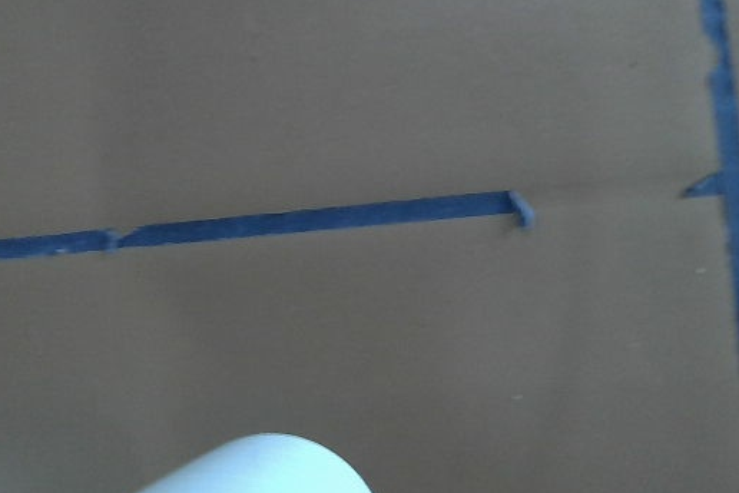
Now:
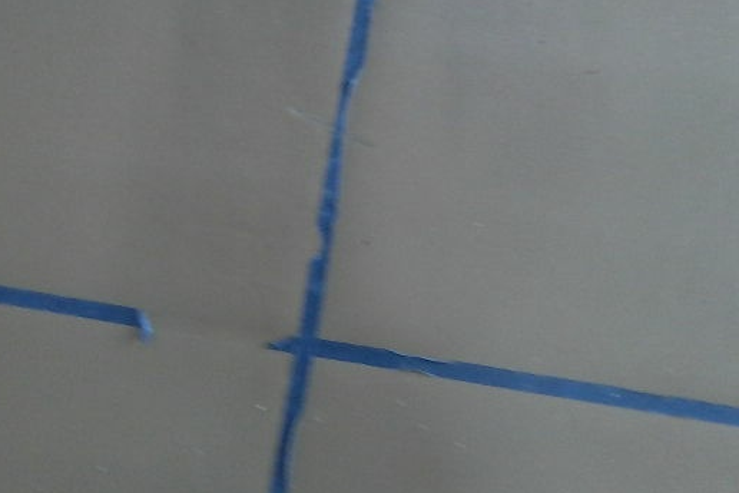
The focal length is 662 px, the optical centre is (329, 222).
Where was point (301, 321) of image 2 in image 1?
[721, 152]
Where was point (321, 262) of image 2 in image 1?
[726, 74]
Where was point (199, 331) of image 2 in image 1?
[593, 198]
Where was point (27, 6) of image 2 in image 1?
out of view
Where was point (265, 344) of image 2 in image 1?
[682, 192]
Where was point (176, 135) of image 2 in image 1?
out of view
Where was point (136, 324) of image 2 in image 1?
[512, 209]
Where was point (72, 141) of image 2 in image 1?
[377, 19]
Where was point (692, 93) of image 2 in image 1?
out of view
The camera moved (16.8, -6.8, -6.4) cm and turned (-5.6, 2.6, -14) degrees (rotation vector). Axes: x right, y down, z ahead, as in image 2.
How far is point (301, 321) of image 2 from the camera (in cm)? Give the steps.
Match in image 1: (721, 152)
Lens distortion: small
Corrected for the turn = (721, 152) rotated by (5.6, -2.6, 14) degrees = (697, 181)
Disparity in x = 697 − 301 = 396 px
Pixels from centre = 697 − 329 = 368 px
Depth = (focal length × move right − pixels from centre × move ahead) / disparity = (662 × 16.8 − 368 × (-6.4)) / 396 = (11121.6 − (-2355.2)) / 396 = 13476.8 / 396 = 34.0 cm
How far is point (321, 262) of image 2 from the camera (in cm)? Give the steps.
Match in image 1: (726, 74)
Lens distortion: small
Corrected for the turn = (726, 74) rotated by (5.6, -2.6, 14) degrees = (725, 107)
Disparity in x = 725 − 321 = 404 px
Pixels from centre = 725 − 329 = 396 px
Depth = (focal length × move right − pixels from centre × move ahead) / disparity = (662 × 16.8 − 396 × (-6.4)) / 404 = (11121.6 − (-2534.4)) / 404 = 13656 / 404 = 33.8 cm
